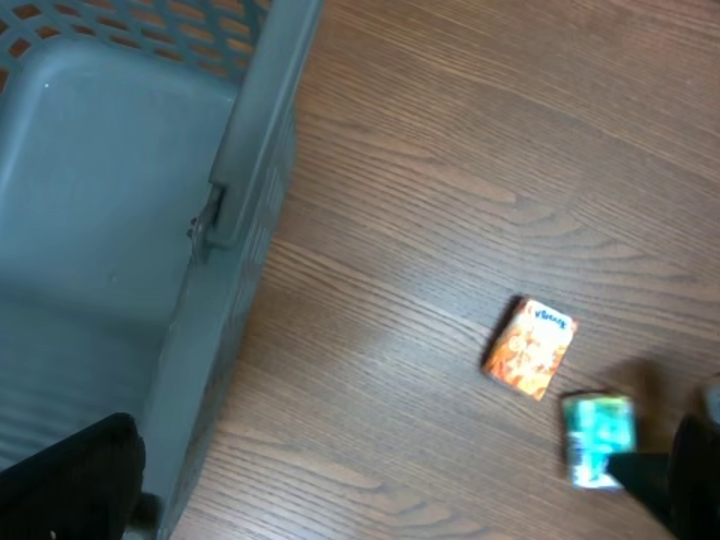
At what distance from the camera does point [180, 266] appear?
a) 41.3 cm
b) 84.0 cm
a
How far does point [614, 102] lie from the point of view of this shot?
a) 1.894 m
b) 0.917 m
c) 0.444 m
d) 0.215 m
c
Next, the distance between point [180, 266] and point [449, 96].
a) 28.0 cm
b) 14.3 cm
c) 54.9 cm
a
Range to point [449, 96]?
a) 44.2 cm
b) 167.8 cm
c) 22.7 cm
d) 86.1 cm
a
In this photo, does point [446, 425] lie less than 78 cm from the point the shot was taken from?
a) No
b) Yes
b
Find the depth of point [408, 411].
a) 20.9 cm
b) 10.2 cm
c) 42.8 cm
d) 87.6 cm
c
